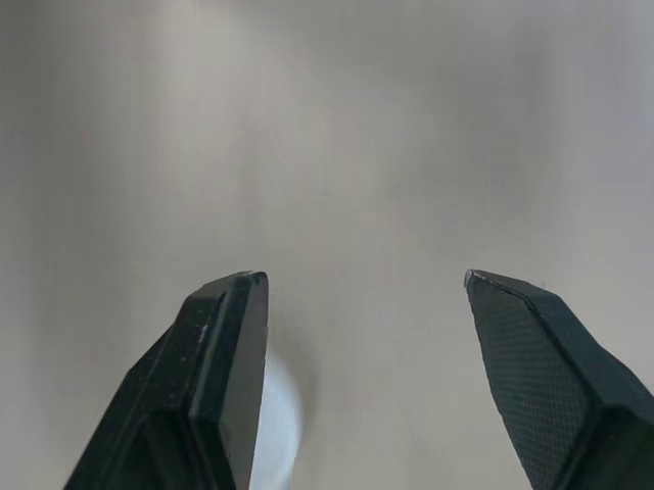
Input: How far is point (515, 281) to point (559, 333)?
1. 8.0cm
2. 4.1cm
3. 2.1cm
Output: 3
Input: In this picture, how far from the camera is point (497, 351)?
1. 4.9cm
2. 15.0cm
3. 2.8cm
4. 8.6cm
Output: 4
Input: In this picture, how far from the camera is point (176, 359)?
1. 9.6cm
2. 6.2cm
Output: 2
Input: What's the depth to point (284, 151)?
1. 19.0cm
2. 63.2cm
3. 34.7cm
Output: 1
Input: delta depth point (212, 97) vs point (559, 333)?
1. 12.5cm
2. 18.7cm
Output: 1
Input: Which sits closer to the camera, point (181, 370) or point (515, 281), in this frame?
1. point (515, 281)
2. point (181, 370)
Output: 2
